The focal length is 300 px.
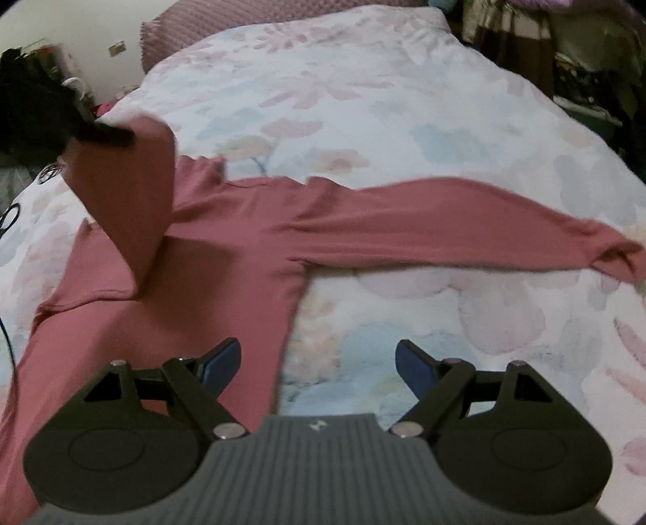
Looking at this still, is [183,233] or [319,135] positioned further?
[319,135]

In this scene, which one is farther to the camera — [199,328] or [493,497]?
[199,328]

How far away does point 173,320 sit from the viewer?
25.0 cm

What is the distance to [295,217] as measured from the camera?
31.6 centimetres

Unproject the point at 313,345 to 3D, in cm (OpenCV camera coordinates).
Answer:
(-0.6, 5.6, 23.2)

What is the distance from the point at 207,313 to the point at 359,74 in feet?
2.344

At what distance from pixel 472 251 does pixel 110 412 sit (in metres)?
0.297

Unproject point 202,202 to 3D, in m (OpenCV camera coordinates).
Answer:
(-0.152, -0.092, 0.358)

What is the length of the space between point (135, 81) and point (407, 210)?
266.3 cm

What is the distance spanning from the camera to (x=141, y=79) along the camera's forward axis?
5.730ft

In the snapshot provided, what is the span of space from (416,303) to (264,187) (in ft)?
0.773

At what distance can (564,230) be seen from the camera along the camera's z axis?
10.61 inches

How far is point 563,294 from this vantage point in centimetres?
22.9

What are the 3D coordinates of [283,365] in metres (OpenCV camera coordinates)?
(-0.029, 0.069, 0.223)

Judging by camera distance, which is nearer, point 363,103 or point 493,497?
point 493,497

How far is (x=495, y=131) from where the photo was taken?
40.5 centimetres

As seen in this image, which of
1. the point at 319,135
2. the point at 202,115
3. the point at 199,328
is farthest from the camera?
the point at 202,115

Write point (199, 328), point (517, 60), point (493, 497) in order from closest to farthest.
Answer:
point (493, 497), point (199, 328), point (517, 60)

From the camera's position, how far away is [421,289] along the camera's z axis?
255mm

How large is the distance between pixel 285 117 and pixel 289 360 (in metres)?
0.470

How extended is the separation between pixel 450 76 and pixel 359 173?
53.1cm

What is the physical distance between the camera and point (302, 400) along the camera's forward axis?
0.670 feet

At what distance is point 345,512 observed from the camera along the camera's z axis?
3.6 cm
